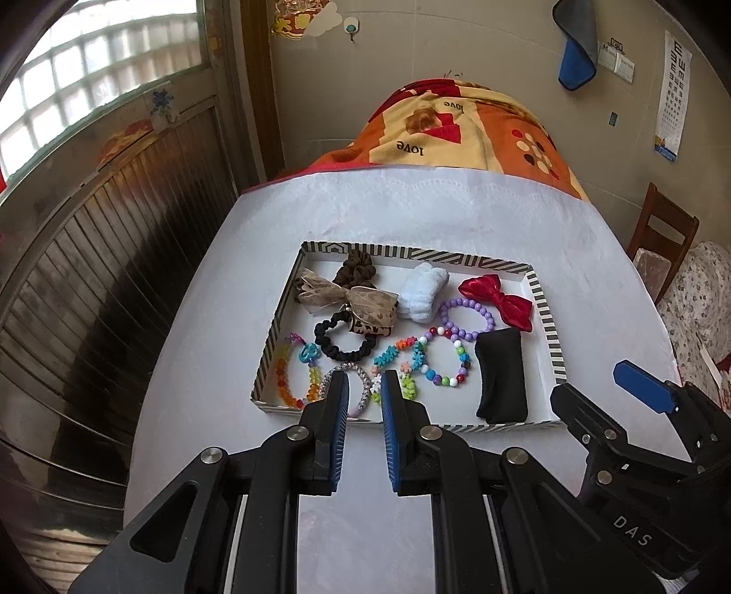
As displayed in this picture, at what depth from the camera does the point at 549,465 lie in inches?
8.68

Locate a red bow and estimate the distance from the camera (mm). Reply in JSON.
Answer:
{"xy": [498, 302], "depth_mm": 326}

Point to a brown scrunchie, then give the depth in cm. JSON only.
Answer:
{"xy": [354, 270], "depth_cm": 35.4}

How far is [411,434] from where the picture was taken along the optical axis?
0.246 ft

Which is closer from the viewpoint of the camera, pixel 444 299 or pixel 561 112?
pixel 444 299

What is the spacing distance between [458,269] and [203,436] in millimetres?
383

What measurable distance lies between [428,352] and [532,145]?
1.859ft

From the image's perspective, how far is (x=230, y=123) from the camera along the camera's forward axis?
1.685ft

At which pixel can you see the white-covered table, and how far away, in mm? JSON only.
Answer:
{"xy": [457, 215], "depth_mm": 423}

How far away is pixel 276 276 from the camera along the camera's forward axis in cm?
37.7

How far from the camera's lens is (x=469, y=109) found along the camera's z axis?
21.16 inches

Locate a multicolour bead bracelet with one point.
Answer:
(446,361)

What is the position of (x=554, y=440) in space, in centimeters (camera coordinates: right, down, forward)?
(21.3, 15.1, 23.8)

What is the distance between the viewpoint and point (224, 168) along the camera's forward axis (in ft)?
1.81

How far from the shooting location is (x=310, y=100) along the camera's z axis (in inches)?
24.10

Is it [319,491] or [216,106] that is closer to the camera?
[319,491]

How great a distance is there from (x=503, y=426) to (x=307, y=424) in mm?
221

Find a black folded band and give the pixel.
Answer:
[500,373]

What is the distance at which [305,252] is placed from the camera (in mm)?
379

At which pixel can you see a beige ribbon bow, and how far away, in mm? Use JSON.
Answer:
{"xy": [347, 299], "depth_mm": 323}

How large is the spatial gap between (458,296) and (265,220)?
0.33 metres

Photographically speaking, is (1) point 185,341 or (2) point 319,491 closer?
(2) point 319,491

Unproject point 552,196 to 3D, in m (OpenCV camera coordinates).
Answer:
(0.373, -0.220, 0.438)
